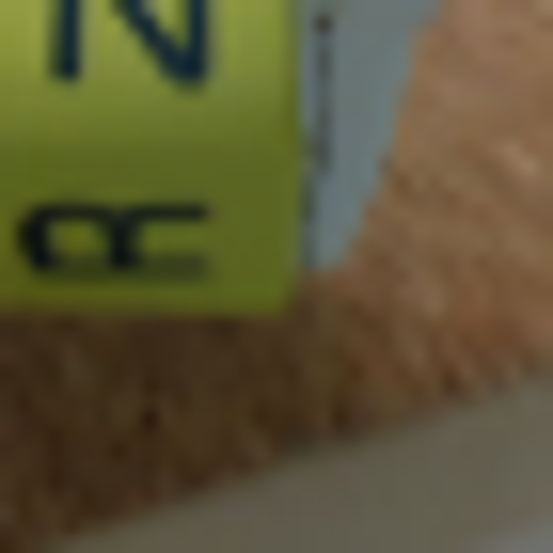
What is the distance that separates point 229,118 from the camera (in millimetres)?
170

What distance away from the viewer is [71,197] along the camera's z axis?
0.177 meters

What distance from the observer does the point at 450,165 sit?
0.227m

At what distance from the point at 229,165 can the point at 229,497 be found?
0.045 m

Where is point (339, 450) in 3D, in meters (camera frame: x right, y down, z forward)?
(0.007, 0.021, 0.201)

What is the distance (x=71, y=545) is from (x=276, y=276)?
0.039m

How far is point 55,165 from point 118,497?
4.3 cm

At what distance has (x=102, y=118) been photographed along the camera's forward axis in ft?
0.555

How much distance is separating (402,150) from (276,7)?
0.061 meters

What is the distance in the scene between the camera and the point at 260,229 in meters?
0.184

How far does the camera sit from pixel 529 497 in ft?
0.765

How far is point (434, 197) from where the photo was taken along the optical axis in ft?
0.734

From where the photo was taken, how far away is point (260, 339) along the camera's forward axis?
207mm

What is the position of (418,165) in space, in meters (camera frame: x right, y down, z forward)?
(0.019, -0.015, 0.227)

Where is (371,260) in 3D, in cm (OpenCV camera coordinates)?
(1.2, -0.2, 21.6)

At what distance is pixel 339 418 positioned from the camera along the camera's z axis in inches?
7.95

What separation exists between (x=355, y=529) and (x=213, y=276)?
0.044m
